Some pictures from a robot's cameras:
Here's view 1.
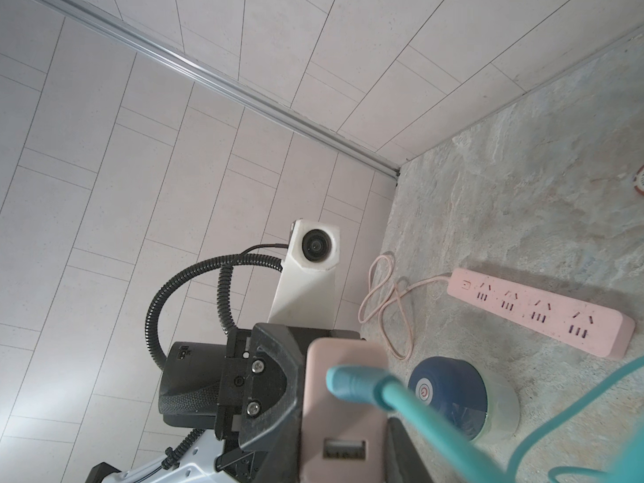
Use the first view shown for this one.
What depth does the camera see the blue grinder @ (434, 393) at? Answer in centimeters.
31.9

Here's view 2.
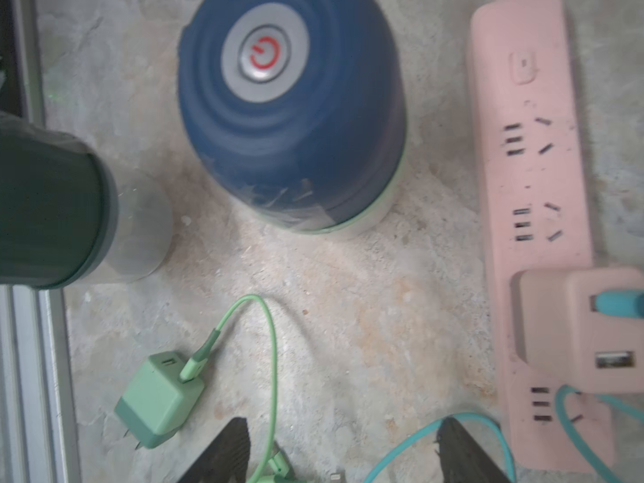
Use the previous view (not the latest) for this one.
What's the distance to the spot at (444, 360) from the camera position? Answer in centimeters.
33.3

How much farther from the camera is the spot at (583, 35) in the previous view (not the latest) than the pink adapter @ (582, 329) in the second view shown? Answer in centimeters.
29.0

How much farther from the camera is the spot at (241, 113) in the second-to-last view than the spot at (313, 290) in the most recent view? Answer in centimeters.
56.2

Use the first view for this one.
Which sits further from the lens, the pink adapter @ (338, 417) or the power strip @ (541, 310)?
power strip

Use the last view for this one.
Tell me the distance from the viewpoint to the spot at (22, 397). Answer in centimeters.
27.1

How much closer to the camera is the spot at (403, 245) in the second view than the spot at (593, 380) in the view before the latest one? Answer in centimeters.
8.2

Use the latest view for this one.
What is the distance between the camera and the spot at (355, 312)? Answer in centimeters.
19.7

